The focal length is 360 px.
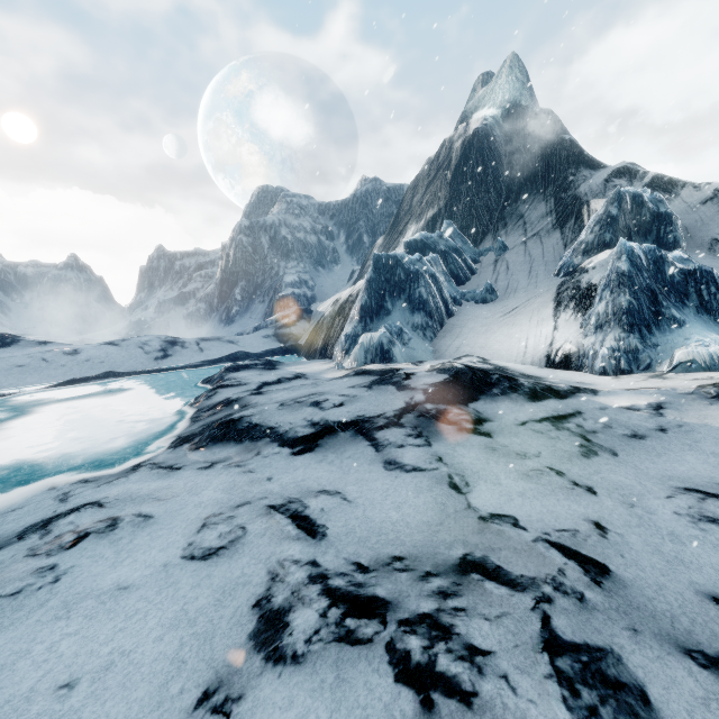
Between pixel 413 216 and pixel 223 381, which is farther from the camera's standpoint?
pixel 413 216

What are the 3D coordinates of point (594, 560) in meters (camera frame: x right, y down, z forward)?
(2.74, 2.34, 4.19)

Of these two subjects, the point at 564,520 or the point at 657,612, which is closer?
the point at 657,612

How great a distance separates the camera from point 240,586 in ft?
13.5

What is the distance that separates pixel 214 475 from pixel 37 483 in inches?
202

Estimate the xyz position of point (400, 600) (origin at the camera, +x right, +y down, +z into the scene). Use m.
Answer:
(0.41, 2.39, 3.56)

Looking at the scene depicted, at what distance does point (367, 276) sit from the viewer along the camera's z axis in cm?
2548

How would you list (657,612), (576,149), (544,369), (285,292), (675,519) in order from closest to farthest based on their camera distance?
(657,612) → (675,519) → (544,369) → (576,149) → (285,292)

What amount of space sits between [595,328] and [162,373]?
2910 cm

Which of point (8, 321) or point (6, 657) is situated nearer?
point (6, 657)

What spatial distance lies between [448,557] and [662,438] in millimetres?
6644

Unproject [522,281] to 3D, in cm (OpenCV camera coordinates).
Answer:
(1206, -576, 2652)

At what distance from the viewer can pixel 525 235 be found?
32250mm

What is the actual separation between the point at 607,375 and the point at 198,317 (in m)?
62.7

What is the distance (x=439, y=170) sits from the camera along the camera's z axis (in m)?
41.7

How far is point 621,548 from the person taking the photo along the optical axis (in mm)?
4418

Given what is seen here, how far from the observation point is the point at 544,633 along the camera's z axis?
3.05 meters

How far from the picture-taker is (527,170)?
37812 millimetres

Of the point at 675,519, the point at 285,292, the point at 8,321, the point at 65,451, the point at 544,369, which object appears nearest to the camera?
the point at 675,519

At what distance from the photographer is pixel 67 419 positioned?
16250mm

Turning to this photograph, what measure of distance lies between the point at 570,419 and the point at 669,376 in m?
6.14

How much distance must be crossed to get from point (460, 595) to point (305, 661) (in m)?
1.56

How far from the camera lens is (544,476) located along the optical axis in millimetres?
6305
